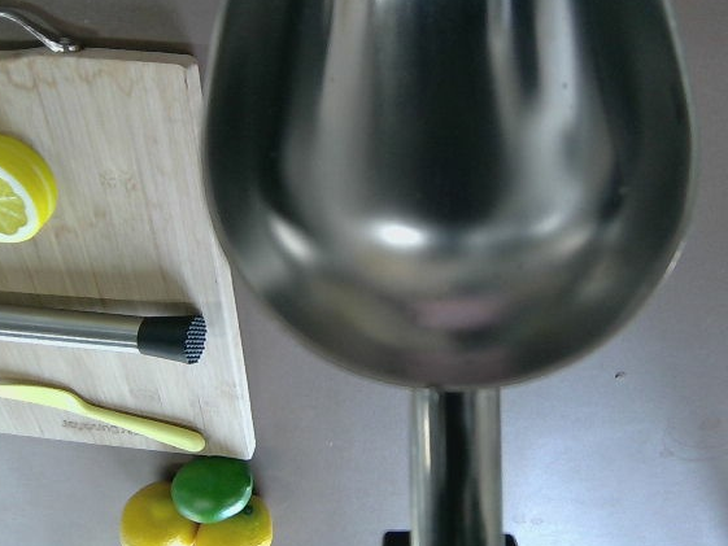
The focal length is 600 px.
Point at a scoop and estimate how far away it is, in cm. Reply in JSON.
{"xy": [449, 136], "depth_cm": 9.4}
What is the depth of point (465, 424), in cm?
9.0
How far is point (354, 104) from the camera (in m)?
0.096
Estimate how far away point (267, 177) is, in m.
0.098
